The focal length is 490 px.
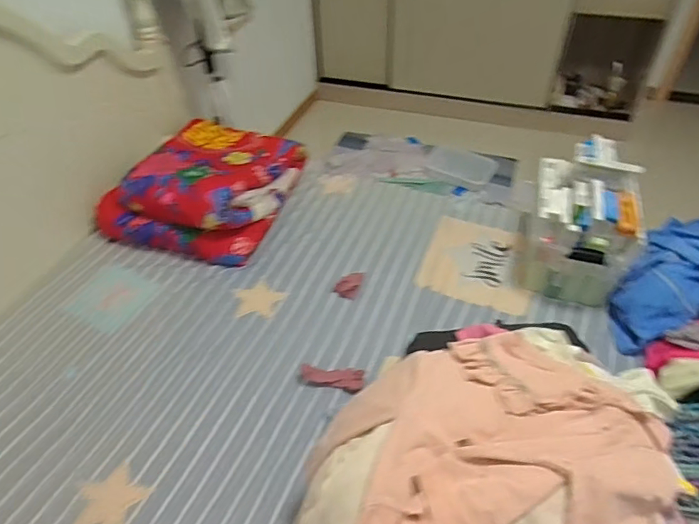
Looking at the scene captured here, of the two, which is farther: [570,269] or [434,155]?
[434,155]

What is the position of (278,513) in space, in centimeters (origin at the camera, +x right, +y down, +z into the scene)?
(-14.6, 51.4, 100.6)

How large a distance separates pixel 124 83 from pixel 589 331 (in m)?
1.607

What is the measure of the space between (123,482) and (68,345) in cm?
45.8

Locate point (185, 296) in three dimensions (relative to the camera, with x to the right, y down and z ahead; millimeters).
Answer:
(-486, 103, 1455)

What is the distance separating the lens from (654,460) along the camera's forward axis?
25.23 inches

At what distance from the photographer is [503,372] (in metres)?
0.725

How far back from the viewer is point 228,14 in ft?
5.893

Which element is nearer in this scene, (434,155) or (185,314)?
(185,314)

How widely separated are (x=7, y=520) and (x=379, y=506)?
2.916 feet

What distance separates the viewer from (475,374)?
72.6 cm

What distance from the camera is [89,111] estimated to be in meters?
1.533

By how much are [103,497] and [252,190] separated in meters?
0.912

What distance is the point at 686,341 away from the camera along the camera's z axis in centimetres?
118.8

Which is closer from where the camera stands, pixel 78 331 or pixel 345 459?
pixel 345 459

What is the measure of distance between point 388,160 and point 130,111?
4.249 ft

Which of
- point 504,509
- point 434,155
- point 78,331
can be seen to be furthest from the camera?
point 434,155

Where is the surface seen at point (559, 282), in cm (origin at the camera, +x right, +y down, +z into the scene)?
(58.0, 5.6, 135.8)

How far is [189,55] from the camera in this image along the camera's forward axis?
5.975 feet

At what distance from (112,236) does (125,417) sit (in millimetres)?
683

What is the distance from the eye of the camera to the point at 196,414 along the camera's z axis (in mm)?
1166

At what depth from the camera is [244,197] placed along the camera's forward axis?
150.6cm

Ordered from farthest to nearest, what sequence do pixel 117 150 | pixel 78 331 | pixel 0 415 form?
pixel 117 150 > pixel 78 331 > pixel 0 415
